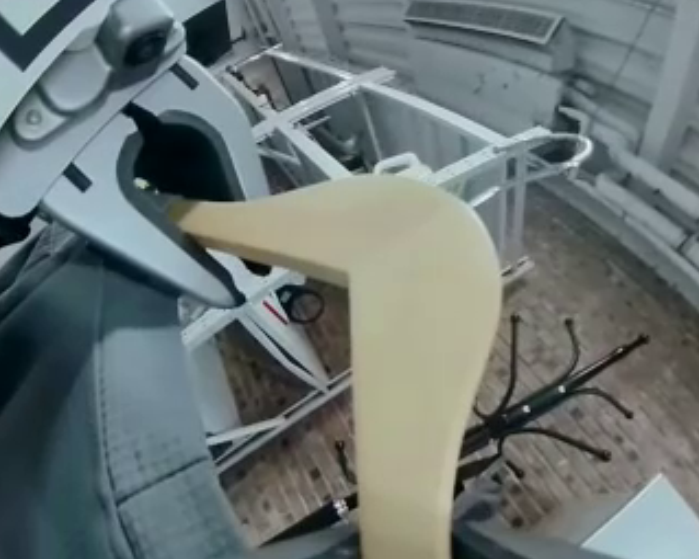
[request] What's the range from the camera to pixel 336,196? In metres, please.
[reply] ~0.132m
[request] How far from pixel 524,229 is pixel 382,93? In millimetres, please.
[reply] ~910mm
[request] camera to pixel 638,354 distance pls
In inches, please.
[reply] ~37.6in
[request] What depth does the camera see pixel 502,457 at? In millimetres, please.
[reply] ~577mm
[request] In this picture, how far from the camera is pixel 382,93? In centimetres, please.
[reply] ~135.1cm
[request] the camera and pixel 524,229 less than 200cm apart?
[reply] yes
